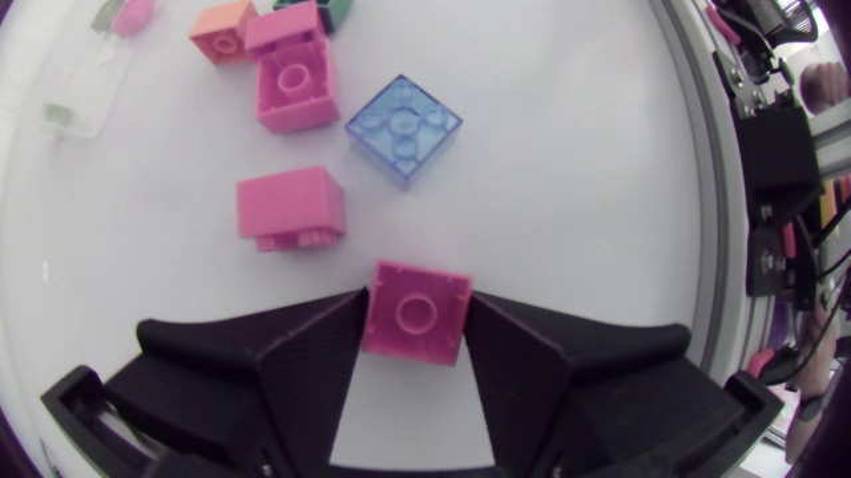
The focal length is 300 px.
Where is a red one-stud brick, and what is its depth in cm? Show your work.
Position in the image: (415, 308)
Edge pixels: (370, 305), (464, 323)
Apparent span = sqrt((464 - 370)^2 + (323 - 305)^2) = 96 px
Physical span ≈ 3.0 cm
Depth = focal length * physical span / apparent span = 300 * 3.0 / 96 = 9.4 cm
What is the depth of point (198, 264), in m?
0.113
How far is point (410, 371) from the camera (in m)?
0.111
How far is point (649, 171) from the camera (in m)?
0.125
